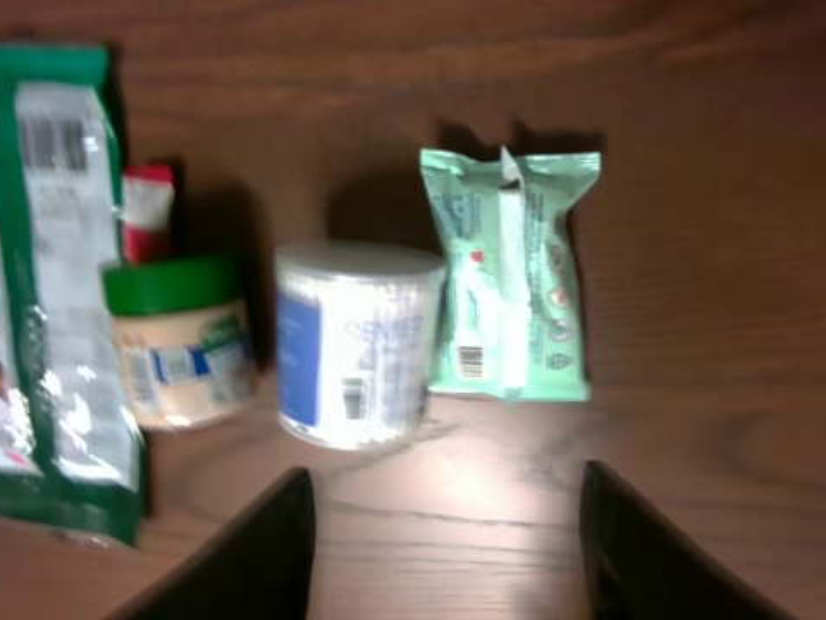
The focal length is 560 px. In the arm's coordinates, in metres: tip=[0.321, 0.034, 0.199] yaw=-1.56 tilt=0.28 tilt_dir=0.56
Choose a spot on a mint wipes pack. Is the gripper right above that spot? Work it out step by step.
Mint wipes pack: pixel (508, 355)
Spot straight below the gripper: (495, 310)
Error right in the picture ≈ 0.007 m
Error up in the picture ≈ -0.025 m
Picture right, in the arm's axes = (cos(yaw), sin(yaw)) = (cos(-1.56), sin(-1.56)) = (0.011, -1.000)
Picture up, in the arm's axes = (-sin(yaw), cos(yaw)) = (1.000, 0.011)
Move = error right · picture right + error up · picture up = 0.007 · (0.011, -1.000) + (-0.025) · (1.000, 0.011) = (-0.025, -0.007) m
New position = tip + move = (0.321, 0.034) + (-0.025, -0.007) = (0.296, 0.027) m
Length of the move = √((-0.025)² + (-0.007)²) = 0.026 m
Lined up (within 0.02 m)? 0.026 ≥ 0.02, so no
